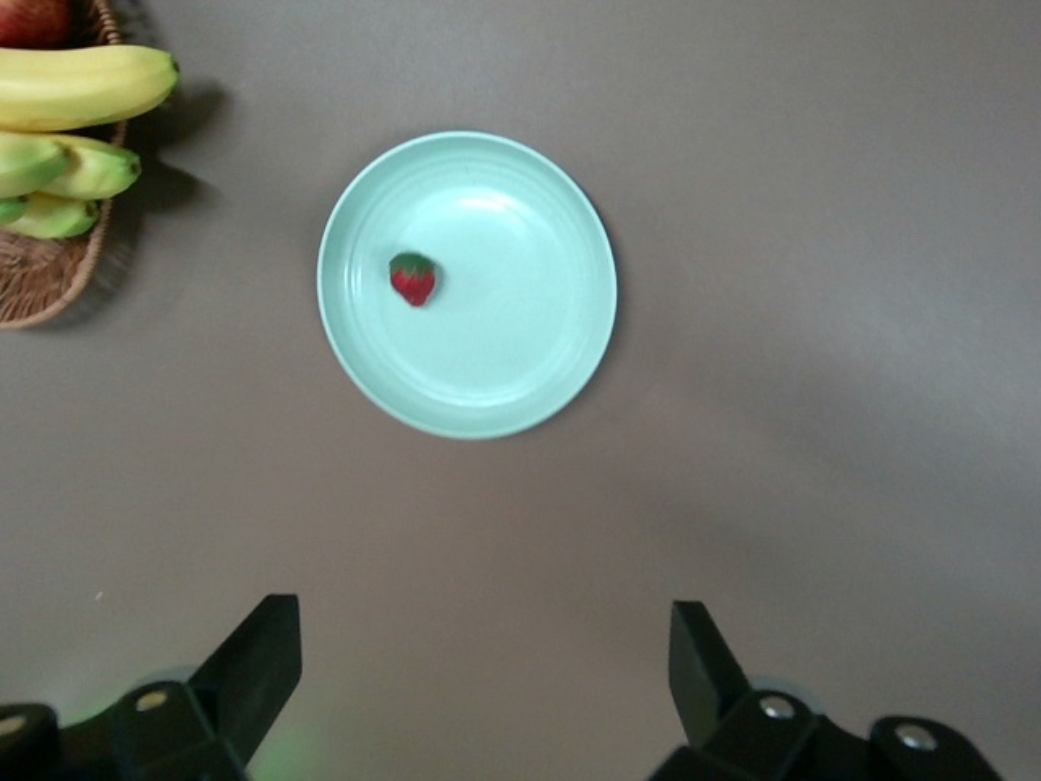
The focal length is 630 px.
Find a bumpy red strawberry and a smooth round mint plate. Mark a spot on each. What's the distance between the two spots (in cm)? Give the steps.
Bumpy red strawberry: at (413, 275), depth ≈ 40.6 cm
Smooth round mint plate: at (482, 362), depth ≈ 44.3 cm
Difference across the image ≈ 6.8 cm
Depth difference = 44.3 - 40.6 = 3.7 cm
Straight-line distance = sqrt(difference across the image^2 + depth difference^2) = sqrt(6.8^2 + 3.7^2) = 7.7 cm
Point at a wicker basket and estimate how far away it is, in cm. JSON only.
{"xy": [44, 275], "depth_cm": 45.4}
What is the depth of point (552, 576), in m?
0.49
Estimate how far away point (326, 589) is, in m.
0.53
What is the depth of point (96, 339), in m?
0.48
